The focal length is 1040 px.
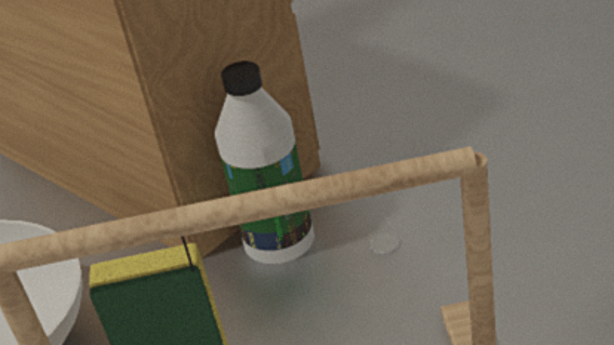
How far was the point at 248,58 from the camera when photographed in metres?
0.875

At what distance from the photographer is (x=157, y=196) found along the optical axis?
2.922 ft

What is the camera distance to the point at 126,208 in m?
0.950

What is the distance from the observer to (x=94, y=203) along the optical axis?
997 mm

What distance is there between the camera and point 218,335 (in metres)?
0.678

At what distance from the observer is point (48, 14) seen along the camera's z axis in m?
0.844

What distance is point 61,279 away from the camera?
87.7 cm

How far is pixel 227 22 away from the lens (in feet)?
2.771

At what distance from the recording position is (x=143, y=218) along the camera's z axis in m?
0.614
